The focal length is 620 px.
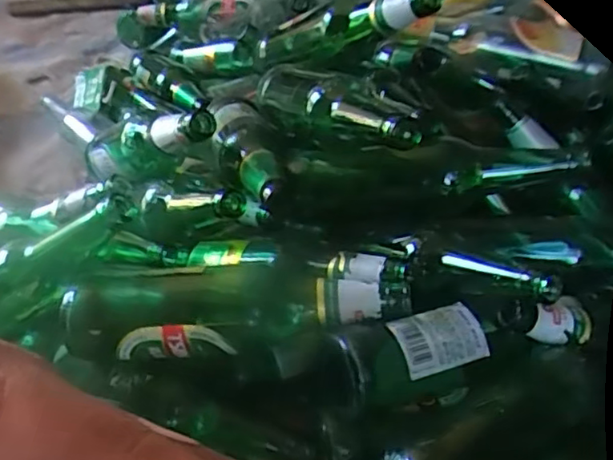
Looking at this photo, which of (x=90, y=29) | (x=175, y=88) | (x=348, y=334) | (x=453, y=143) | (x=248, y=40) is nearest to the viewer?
(x=348, y=334)

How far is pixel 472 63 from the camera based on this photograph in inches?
29.60

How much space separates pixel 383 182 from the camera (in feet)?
1.828

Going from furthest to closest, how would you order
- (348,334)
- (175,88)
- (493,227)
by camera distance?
(175,88)
(493,227)
(348,334)

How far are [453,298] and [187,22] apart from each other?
2.431 feet

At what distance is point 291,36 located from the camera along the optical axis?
0.687 metres

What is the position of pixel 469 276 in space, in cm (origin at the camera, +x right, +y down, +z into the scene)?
(13.0, 3.7, 49.2)

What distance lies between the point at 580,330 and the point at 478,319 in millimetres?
75

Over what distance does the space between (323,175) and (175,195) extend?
14.1 centimetres

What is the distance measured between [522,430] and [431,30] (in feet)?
1.562

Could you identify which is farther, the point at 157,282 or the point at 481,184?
the point at 481,184

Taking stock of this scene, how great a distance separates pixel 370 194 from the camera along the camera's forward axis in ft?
1.848

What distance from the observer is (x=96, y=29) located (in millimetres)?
1233

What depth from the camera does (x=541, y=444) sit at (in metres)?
0.442

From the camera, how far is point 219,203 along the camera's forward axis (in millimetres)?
529

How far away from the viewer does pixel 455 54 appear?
74.7 cm

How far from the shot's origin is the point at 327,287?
0.473m

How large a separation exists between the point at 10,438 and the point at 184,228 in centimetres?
44.7

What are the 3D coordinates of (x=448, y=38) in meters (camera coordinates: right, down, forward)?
(0.165, -0.223, 0.722)

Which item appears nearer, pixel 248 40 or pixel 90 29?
pixel 248 40

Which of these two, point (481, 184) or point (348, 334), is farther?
point (481, 184)

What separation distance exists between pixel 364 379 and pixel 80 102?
70.0cm

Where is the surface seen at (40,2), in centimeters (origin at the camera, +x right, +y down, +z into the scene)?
(-59.5, -50.8, 138.5)
